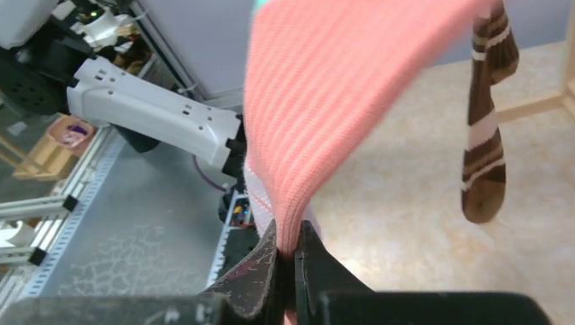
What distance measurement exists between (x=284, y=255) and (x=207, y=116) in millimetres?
390

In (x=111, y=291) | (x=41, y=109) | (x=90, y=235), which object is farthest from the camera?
(x=90, y=235)

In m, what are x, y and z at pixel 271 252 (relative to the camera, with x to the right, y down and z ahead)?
(-0.004, 0.026, 0.104)

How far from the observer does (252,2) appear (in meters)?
0.687

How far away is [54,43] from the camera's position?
432 mm

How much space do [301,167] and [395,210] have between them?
415 millimetres

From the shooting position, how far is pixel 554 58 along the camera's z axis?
558 mm

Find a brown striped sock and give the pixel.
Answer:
[484, 139]

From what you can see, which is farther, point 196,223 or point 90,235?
point 90,235

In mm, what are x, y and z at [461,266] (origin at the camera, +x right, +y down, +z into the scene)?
(203, 121, 415)

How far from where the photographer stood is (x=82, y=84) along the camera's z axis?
0.435m

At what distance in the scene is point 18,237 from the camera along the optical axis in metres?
0.762

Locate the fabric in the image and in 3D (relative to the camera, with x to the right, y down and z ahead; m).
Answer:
(343,79), at (0.016, -0.023, 0.102)

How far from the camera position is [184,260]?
575 mm

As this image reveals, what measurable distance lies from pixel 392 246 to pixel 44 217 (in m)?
0.722

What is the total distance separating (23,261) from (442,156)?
0.756 meters

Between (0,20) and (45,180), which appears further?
(45,180)

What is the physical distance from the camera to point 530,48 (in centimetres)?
59.2

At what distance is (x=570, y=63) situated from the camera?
17.71 inches
